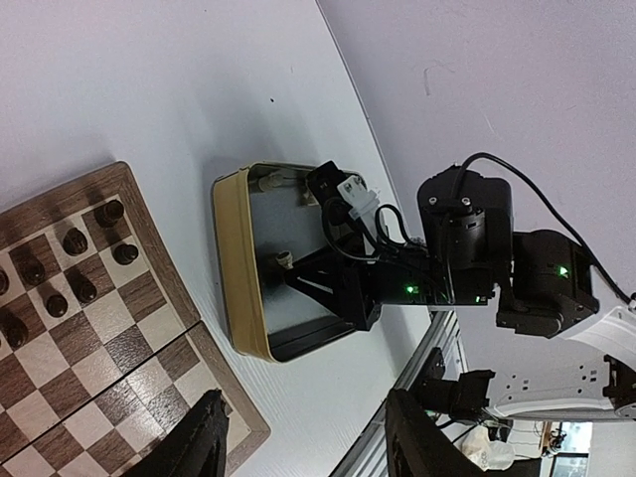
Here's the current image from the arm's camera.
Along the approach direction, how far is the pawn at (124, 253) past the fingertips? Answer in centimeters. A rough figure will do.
Approx. 13cm.

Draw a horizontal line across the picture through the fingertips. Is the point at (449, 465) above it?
No.

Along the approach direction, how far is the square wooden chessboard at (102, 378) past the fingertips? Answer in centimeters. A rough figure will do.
Approx. 7cm.

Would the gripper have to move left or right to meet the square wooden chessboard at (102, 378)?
Left, I think.

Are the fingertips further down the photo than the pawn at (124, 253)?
Yes.

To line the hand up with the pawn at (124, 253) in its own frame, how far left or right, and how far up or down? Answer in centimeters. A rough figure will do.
Shift 14cm left and 2cm down.

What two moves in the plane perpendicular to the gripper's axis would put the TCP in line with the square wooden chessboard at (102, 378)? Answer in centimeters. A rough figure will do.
You'd move 15cm left and 9cm down.

